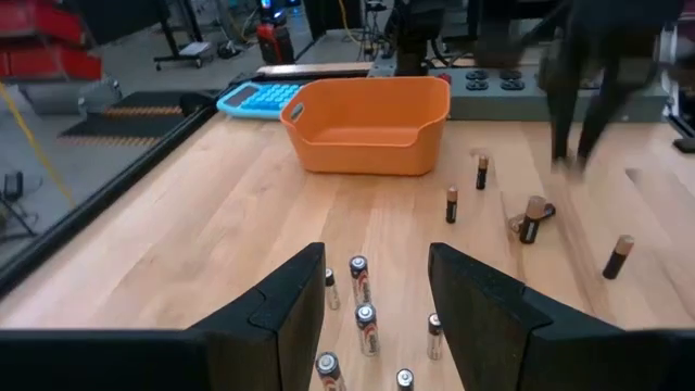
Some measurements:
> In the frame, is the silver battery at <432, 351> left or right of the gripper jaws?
right
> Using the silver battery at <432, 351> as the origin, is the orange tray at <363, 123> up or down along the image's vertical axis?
up
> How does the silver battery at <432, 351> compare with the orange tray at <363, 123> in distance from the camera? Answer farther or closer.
closer
